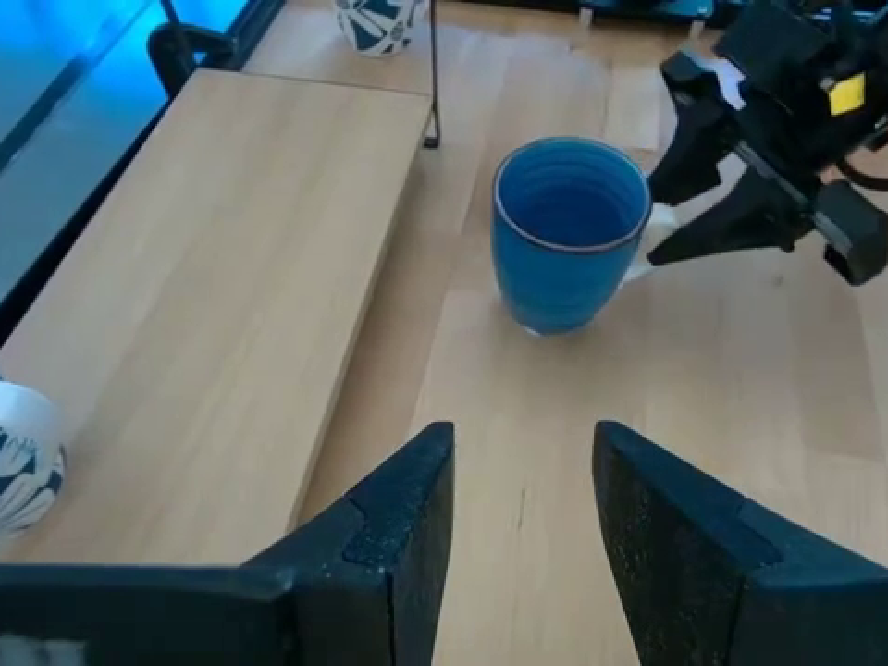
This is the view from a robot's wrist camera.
- width across the blue mug near column 574, row 204 (centimetres): 7.9
- the blue mug near column 574, row 204 tip-to-tip length (centimetres): 11.2
- the wooden board near column 184, row 341 distance from lens (centimetres): 34.5
